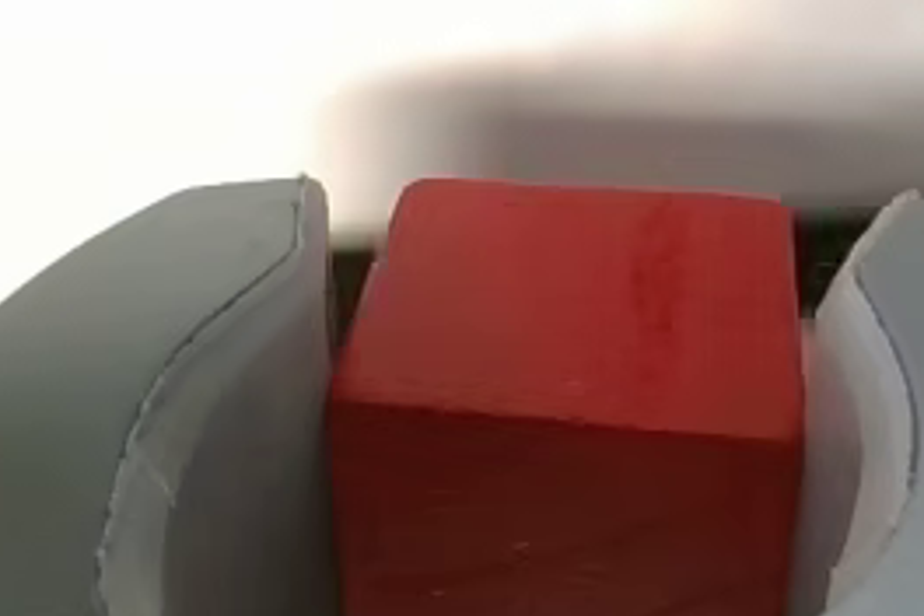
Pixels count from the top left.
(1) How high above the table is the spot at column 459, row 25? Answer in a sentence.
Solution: Relative to the table, the height of the spot at column 459, row 25 is 0.000 m.
